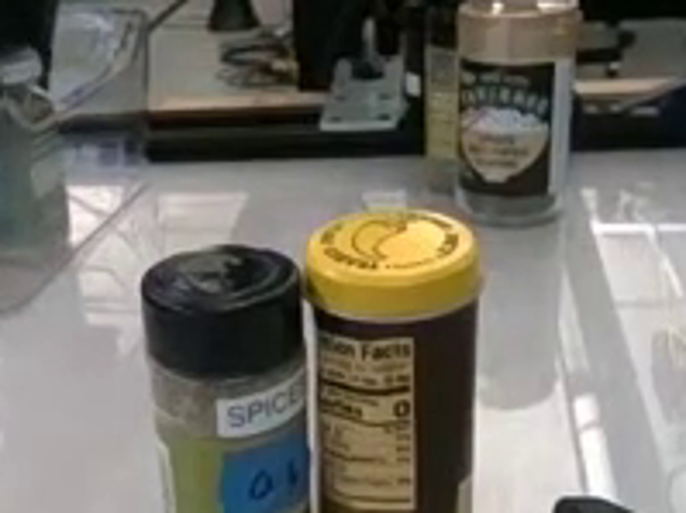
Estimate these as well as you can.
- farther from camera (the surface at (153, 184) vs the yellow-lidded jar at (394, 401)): The surface at (153, 184)
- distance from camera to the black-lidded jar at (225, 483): 30.9 cm
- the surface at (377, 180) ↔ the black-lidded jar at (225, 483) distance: 41.5 cm
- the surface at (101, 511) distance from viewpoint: 38.4 cm
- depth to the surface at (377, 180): 70.6 cm
